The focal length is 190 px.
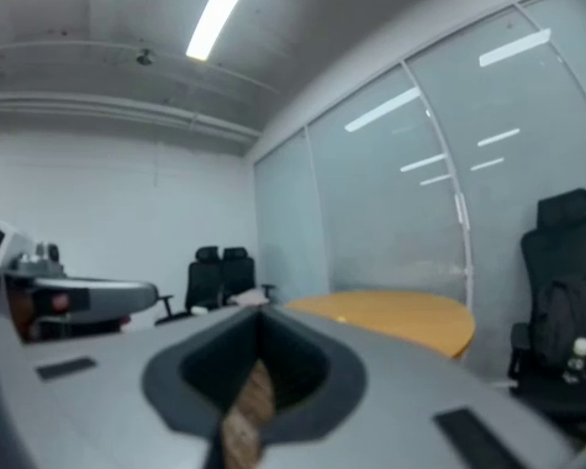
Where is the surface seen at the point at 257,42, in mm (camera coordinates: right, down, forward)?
(-301, -2147, 1443)

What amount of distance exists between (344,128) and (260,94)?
1.85 m

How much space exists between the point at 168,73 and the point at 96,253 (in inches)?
96.11

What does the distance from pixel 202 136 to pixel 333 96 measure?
79.33 inches

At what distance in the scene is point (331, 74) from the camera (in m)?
1.53

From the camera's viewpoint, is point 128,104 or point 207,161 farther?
point 207,161

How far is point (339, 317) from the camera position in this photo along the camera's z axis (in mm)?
935

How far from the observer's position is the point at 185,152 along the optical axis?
221.5cm

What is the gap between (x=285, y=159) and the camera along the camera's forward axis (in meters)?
2.13

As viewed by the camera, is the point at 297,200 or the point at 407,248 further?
the point at 297,200

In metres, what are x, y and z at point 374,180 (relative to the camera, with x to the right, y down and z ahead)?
(0.637, -0.400, 1.381)

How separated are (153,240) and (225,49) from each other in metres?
2.69

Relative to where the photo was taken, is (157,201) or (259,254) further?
(259,254)

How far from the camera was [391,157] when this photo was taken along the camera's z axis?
126.0cm

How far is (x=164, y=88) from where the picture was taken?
6.064 ft

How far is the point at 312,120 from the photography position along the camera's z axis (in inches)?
69.27

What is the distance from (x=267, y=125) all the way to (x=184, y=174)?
4.513ft

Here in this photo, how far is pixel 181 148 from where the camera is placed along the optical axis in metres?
2.18

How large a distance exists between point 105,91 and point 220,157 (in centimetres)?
201.9

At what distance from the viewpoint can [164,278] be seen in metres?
1.89

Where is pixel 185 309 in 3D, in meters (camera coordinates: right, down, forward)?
(-1.157, 0.864, 1.794)
